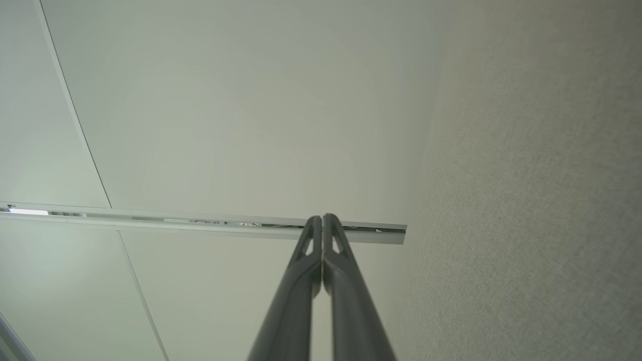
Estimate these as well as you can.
Between the spot at pixel <276, 103> and the spot at pixel <200, 338>, the greater distance from the camera belongs to the spot at pixel <200, 338>.
In camera coordinates, the spot at pixel <428, 98> has a depth of 64 cm.
In terms of distance to the camera, between the spot at pixel <54, 163> and the spot at pixel <557, 162> the larger belongs to the spot at pixel <54, 163>.
The camera is separated from the spot at pixel <550, 313> by 15 cm.
The spot at pixel <185, 146> is at a depth of 73 cm.
Going straight from the spot at pixel <200, 338> to the spot at pixel <557, 162> covers 121 cm.
